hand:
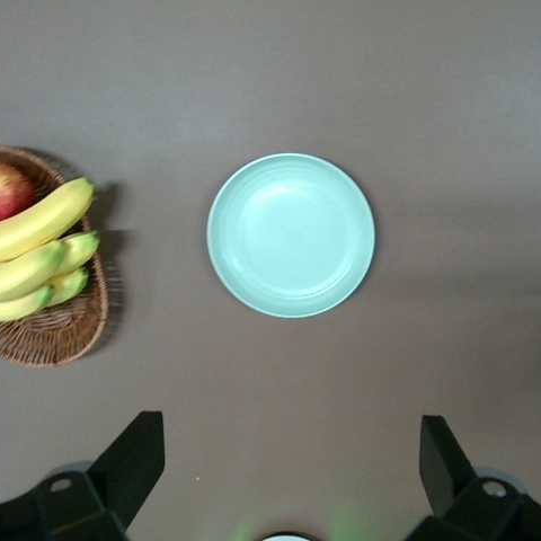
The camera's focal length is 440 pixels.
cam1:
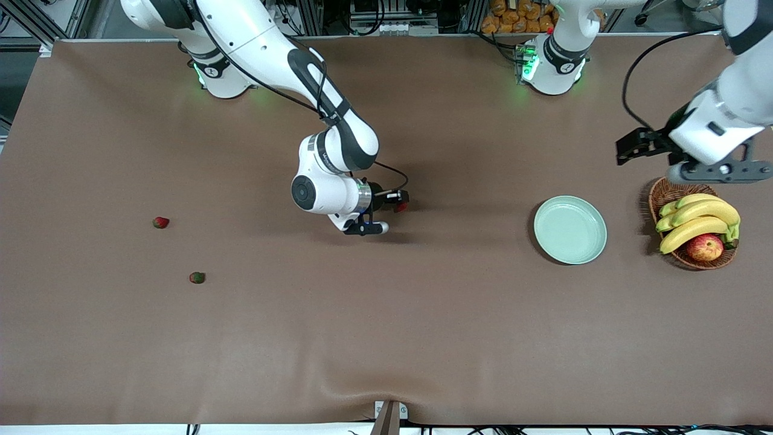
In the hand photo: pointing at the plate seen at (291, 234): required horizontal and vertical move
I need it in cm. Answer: 2.6 cm left; 7.9 cm up
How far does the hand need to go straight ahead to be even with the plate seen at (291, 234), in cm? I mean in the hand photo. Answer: 38.6 cm
